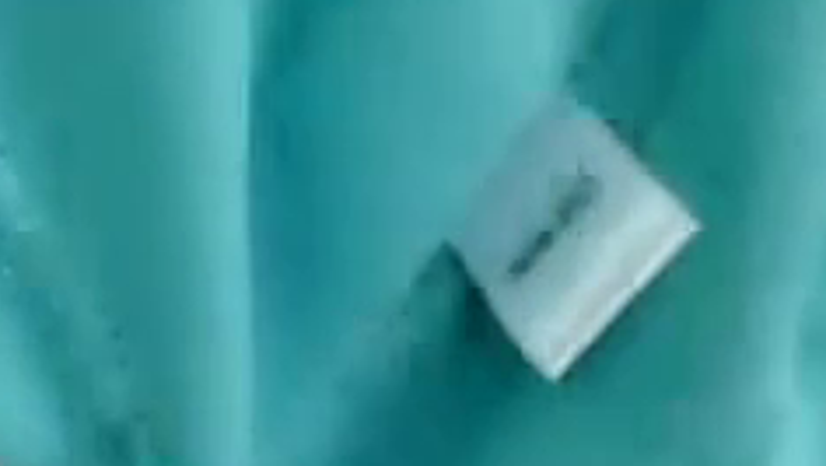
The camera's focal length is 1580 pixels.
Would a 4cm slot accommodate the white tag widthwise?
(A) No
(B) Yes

(B) Yes

